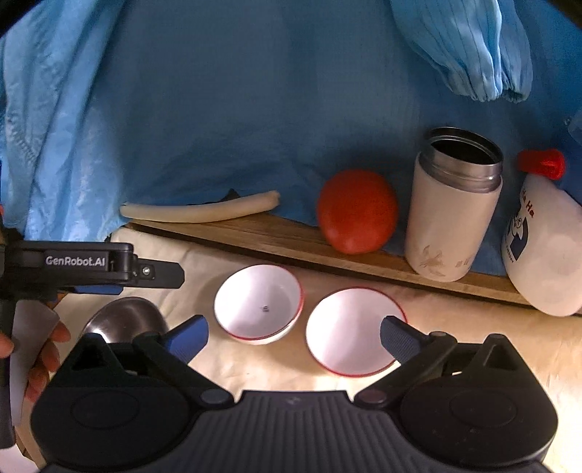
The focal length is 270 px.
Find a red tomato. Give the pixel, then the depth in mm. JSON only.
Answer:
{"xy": [357, 211], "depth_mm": 200}

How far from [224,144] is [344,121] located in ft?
0.492

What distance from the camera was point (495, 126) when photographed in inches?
5.44

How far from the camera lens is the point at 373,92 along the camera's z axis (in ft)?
0.531

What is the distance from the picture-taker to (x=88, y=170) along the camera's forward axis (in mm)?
257

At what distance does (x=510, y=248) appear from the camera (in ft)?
0.559

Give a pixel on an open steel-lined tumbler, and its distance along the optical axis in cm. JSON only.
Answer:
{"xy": [455, 211], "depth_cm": 15.2}

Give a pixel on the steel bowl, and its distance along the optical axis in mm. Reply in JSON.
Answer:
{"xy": [124, 320], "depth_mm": 242}

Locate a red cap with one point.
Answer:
(550, 163)

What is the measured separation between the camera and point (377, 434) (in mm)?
43

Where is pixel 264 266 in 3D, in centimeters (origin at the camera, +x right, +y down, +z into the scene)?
(-3.0, 1.4, 28.2)

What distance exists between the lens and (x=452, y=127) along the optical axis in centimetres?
15.2

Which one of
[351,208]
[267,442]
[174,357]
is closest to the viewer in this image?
[267,442]

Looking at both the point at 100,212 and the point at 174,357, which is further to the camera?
the point at 100,212

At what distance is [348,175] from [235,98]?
0.452 feet

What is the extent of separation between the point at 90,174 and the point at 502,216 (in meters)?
0.450

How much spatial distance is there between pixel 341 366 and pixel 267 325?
0.291 feet

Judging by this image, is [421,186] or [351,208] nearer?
[421,186]

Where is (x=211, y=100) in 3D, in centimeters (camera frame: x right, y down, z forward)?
(-8.5, -15.8, 24.1)

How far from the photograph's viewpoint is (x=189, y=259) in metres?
0.346

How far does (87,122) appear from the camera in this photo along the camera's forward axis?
21.7 centimetres
